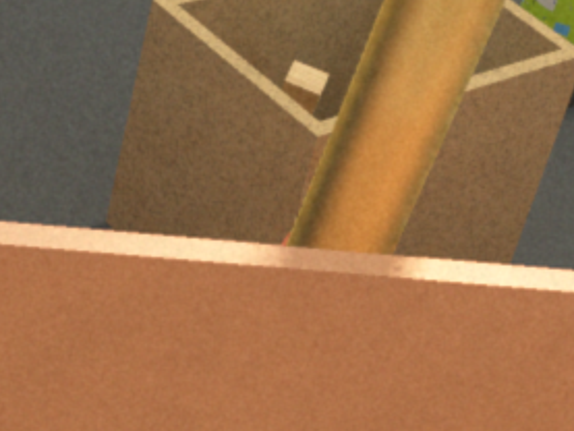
Operator: Depth comparison between the block seen at (305, 85) and the surface at (374, 129): which is farther?
Robot: The block seen at (305, 85) is deeper.
Operator: Tell me the distance from the viewpoint to the surface at (289, 280). Report lengths in metres.
Robot: I'd estimate 1.15 metres.
Operator: how far the block seen at (305, 85) from the surface at (289, 280)
Report lengths in metres.
Robot: I'd say 0.49 metres.
